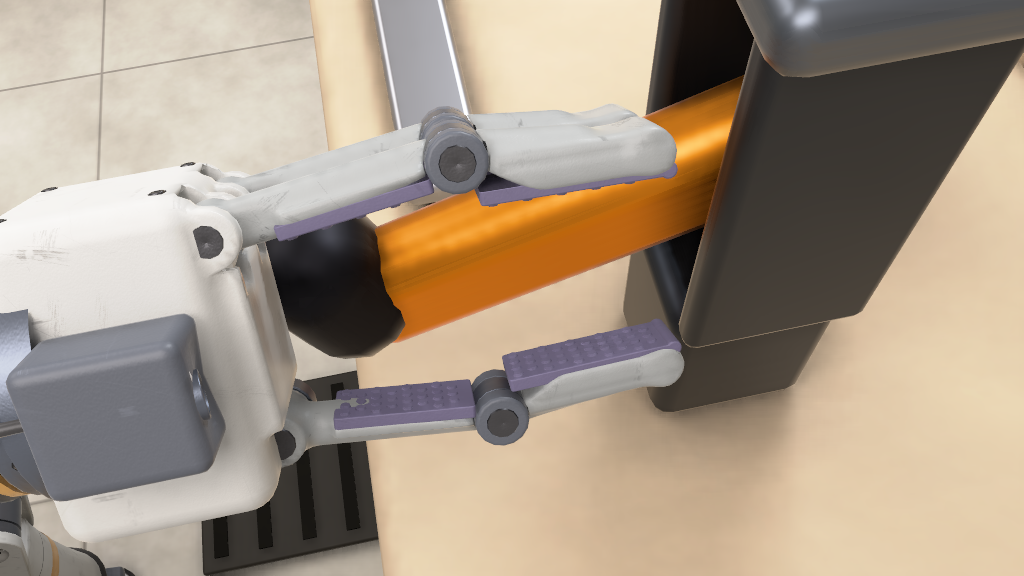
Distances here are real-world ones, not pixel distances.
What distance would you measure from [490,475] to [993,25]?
312 mm

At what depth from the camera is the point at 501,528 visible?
444 millimetres

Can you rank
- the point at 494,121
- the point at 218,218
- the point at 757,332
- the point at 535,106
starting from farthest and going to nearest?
the point at 535,106 > the point at 757,332 > the point at 494,121 > the point at 218,218

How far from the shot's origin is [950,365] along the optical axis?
479mm

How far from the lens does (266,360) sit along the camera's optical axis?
221 millimetres

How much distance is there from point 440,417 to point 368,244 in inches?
4.23

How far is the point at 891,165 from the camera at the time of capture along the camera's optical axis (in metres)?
0.28

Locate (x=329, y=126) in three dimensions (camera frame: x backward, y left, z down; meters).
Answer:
(-0.585, 0.119, -0.105)

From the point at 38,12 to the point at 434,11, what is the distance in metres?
1.71

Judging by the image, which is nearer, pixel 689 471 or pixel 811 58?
pixel 811 58

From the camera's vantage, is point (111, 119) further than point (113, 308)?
Yes

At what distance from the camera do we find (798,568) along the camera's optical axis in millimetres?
429

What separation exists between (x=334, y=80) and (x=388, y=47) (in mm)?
44

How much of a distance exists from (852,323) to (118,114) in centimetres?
165.7

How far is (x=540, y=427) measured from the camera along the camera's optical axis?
18.48 inches

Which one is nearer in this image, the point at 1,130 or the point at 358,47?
the point at 358,47

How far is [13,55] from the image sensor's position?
188.1 centimetres

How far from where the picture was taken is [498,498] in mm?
451

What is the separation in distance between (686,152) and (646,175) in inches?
3.99

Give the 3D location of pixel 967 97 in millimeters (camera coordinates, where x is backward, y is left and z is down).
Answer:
(-261, -132, -55)

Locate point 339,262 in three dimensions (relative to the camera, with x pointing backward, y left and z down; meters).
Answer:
(-0.317, 0.061, -0.009)

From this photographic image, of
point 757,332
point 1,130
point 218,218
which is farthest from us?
point 1,130

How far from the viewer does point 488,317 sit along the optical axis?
50.3 centimetres
